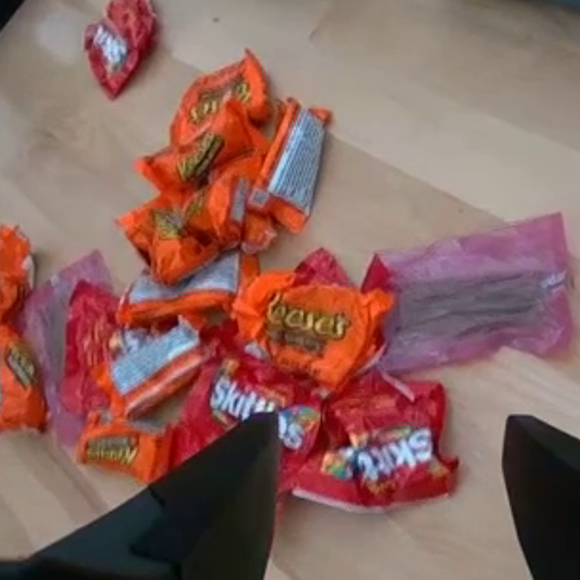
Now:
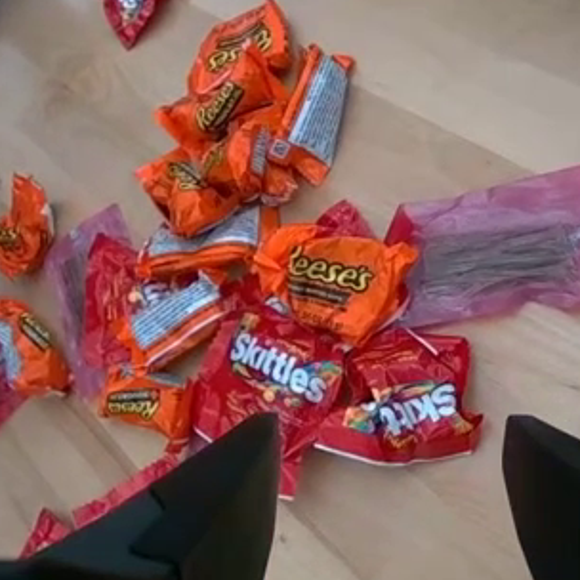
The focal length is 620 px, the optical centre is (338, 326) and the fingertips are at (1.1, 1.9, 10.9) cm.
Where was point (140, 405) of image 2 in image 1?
[119, 451]
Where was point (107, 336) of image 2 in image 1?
[87, 381]
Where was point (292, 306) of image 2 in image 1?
[271, 351]
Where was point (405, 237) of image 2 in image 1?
[381, 284]
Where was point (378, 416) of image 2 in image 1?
[356, 462]
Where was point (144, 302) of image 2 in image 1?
[124, 348]
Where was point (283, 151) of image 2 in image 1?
[262, 200]
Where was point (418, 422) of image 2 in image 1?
[396, 467]
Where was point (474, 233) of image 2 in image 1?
[447, 280]
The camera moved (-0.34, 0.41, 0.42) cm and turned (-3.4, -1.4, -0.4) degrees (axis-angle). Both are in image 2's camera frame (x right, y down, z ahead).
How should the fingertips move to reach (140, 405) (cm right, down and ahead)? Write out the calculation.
In image 1: (119, 451)
Lens distortion: small
With the camera's turn undone = (119, 451) rotated by (3.4, 1.4, 0.4) degrees = (137, 411)
Parallax in y = 411 - 405 = 6 px, too small to triangulate
Depth ≈ 31.3 cm
Right of the camera = (x - centre x) · depth / focal length = (140 - 338) · 31.3 / 620 = -10.0 cm
Down from the camera = (y - centre y) · depth / focal length = (405 - 326) · 31.3 / 620 = 4.0 cm
Offset = (right, down, depth) - fingertips = (-10.0, 4.0, 31.3) - (1.1, 1.9, 10.9) = (-11.1, 2.1, 20.4) cm
Between the fingers? no
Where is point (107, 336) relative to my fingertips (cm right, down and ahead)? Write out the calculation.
In image 1: (87, 381)
Lens distortion: small
With the camera's turn undone = (87, 381) rotated by (3.4, 1.4, 0.4) degrees = (105, 342)
Parallax in y = 342 - 336 = 6 px, too small to triangulate
Depth ≈ 34.0 cm
Right of the camera = (x - centre x) · depth / focal length = (107 - 338) · 34.0 / 620 = -12.7 cm
Down from the camera = (y - centre y) · depth / focal length = (336 - 326) · 34.0 / 620 = 0.5 cm
Offset = (right, down, depth) - fingertips = (-12.7, 0.5, 34.0) - (1.1, 1.9, 10.9) = (-13.8, -1.4, 23.1) cm
Between the fingers? no
